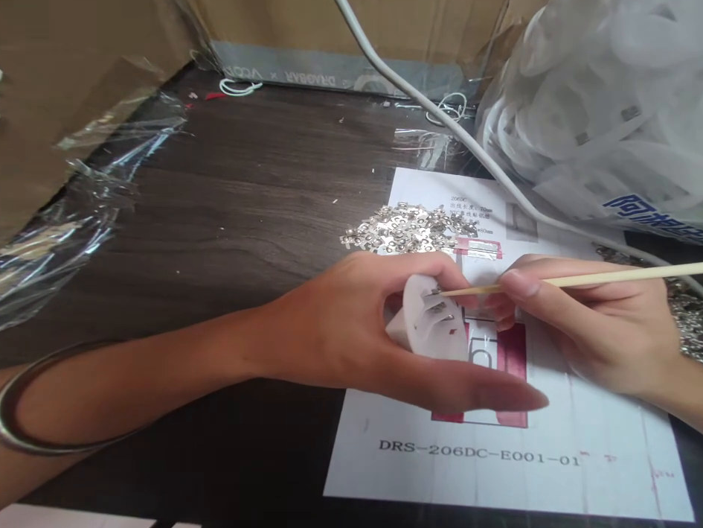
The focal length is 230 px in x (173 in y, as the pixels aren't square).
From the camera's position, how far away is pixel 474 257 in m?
0.17

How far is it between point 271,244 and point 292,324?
105 mm

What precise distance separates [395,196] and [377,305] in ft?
0.47

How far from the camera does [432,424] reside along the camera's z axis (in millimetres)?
134

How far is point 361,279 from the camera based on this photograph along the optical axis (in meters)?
0.10

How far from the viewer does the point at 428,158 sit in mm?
207

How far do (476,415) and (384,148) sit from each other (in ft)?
0.93

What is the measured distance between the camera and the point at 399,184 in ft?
0.66

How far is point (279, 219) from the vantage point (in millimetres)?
197

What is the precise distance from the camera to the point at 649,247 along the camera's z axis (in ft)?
0.51

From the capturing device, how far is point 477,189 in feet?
0.63

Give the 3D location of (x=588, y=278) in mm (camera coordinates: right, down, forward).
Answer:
(108, 9, 89)

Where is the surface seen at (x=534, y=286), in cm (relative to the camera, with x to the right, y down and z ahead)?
(8.1, 1.4, 9.1)

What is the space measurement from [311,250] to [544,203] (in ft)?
0.65

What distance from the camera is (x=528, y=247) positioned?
16.8 cm

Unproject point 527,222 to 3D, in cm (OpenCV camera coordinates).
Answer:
(14.9, -4.7, 17.6)

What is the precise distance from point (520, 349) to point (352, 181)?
21.6 cm
